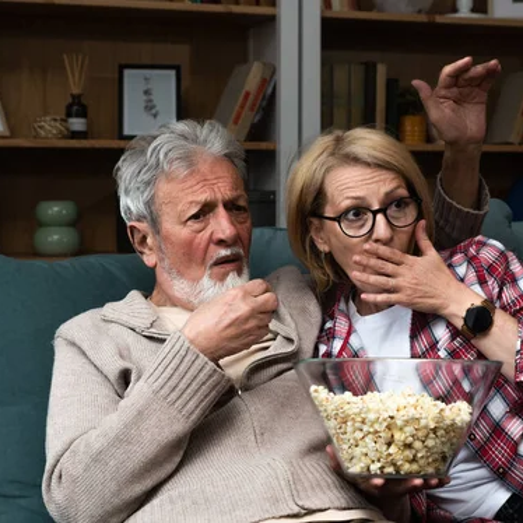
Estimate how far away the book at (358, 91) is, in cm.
353.9
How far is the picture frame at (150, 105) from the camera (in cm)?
349.2
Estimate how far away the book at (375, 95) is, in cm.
356.1
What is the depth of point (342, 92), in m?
3.50
